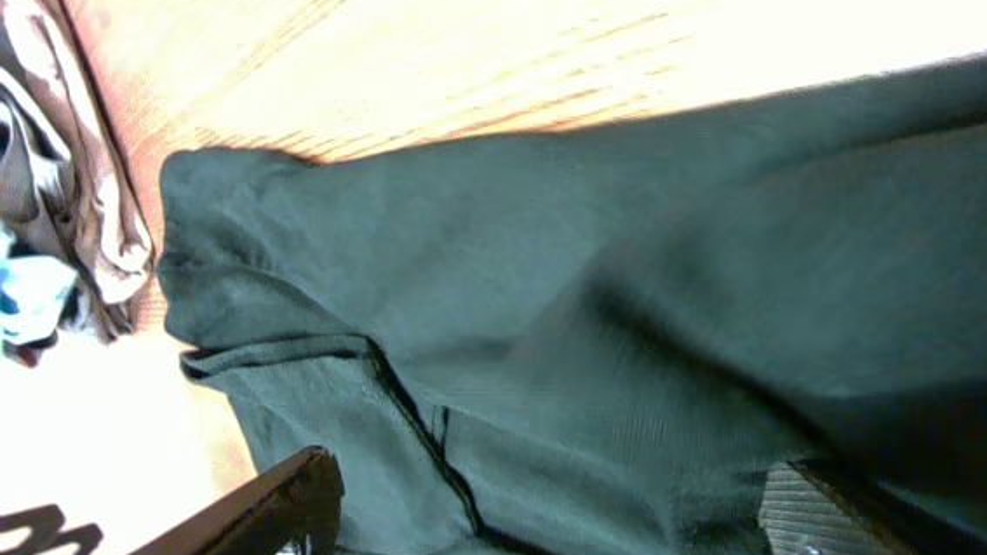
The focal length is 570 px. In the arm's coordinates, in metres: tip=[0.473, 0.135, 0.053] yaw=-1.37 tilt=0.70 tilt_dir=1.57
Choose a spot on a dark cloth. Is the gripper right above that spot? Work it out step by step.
Dark cloth: pixel (575, 322)
Spot straight below the gripper: (681, 378)
Offset right in the image ~ -0.031 m
Offset up in the image ~ 0.005 m
Image right, in the arm's axes = (cos(yaw), sin(yaw)) = (cos(-1.37), sin(-1.37)) = (0.199, -0.980)
Image up, in the arm's axes = (-sin(yaw), cos(yaw)) = (0.980, 0.199)
Move = offset right * image right + offset up * image up = -0.031 * (0.199, -0.980) + 0.005 * (0.980, 0.199) = (-0.001, 0.031) m
Target = tip + move = (0.473, 0.135) + (-0.001, 0.031) = (0.472, 0.166) m
Distance to move = sqrt((-0.001)**2 + 0.031**2) = 0.031 m
Lined up (within 0.02 m)? 0.031 >= 0.02, so no
